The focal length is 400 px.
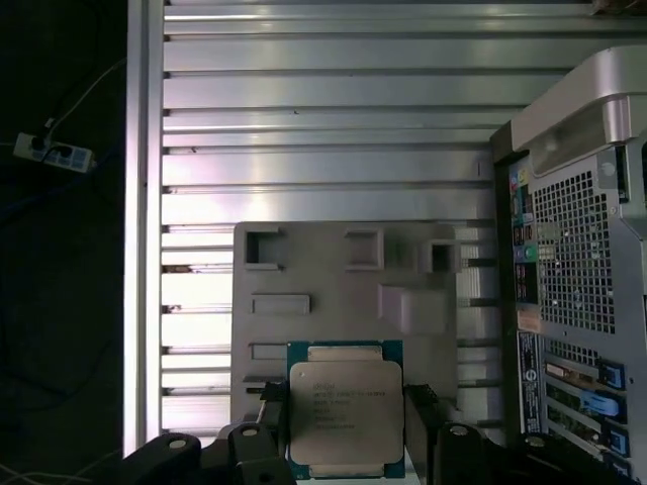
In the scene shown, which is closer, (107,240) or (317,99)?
(317,99)

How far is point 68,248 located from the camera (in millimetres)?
1199

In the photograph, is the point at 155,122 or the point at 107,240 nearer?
the point at 155,122

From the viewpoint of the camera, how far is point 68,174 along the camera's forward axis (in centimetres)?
121.5

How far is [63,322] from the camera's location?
1186 millimetres

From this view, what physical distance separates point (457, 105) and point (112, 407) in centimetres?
125.2

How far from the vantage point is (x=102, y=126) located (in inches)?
48.63

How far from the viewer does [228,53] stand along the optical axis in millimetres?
409

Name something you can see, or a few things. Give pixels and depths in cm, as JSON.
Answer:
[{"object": "grey fixture plate", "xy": [344, 273], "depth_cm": 39.0}, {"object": "computer case", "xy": [576, 253], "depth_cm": 29.1}, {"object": "slatted aluminium counter", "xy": [324, 101], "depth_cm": 40.8}, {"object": "cpu", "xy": [346, 419], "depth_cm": 14.4}]

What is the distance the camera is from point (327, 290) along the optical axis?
388 millimetres

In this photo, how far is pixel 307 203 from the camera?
40.0cm

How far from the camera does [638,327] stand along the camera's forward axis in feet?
0.770

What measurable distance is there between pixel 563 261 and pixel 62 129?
1.412 meters

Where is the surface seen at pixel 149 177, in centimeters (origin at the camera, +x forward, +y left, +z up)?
(39.9, 17.5, 7.0)

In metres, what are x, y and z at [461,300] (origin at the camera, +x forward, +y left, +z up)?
(0.397, -0.137, -0.053)

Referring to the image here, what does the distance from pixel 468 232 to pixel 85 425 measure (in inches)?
50.22

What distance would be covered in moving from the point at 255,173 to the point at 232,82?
0.322 feet

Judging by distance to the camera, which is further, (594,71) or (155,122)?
(155,122)
